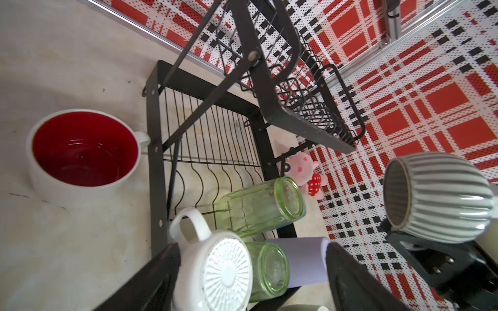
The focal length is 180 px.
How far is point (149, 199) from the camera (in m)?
0.27
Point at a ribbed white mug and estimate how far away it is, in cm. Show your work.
Pixel: (438, 193)
Endpoints: (429, 239), (447, 153)
Apparent size = sqrt((447 - 429)**2 + (239 - 153)**2) = 88 px
True size ~ 9.4 cm
Distance = focal length * true size / apparent size = 180 * 9.4 / 88 = 19.2 cm
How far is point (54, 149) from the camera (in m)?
0.20
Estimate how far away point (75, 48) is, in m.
0.27
